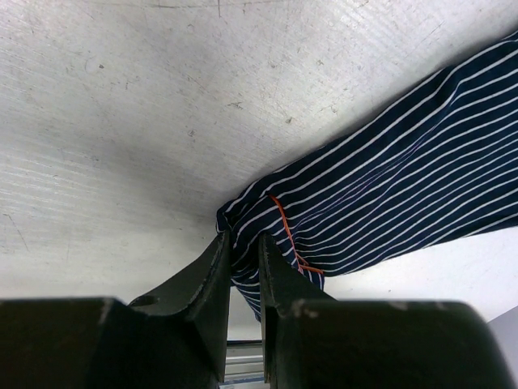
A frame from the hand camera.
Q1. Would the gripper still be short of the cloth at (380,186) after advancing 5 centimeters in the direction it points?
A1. no

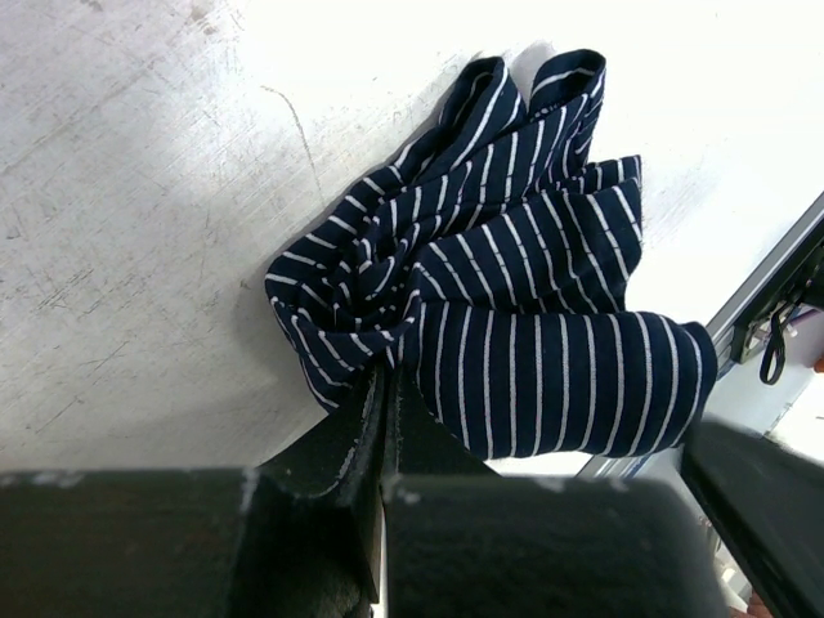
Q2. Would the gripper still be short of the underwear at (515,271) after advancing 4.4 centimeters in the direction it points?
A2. no

